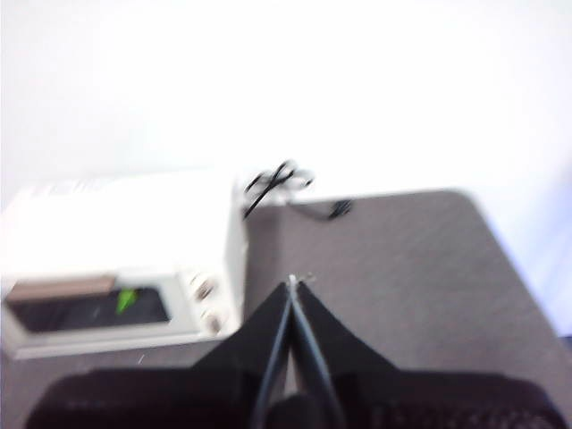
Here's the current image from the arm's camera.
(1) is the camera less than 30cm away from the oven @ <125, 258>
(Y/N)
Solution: N
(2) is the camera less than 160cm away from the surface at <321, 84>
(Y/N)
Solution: Y
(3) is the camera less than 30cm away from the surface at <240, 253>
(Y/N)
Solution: N
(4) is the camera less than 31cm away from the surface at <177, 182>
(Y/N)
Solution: N
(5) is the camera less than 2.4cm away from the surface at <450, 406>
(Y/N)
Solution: N
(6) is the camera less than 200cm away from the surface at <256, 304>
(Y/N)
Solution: Y
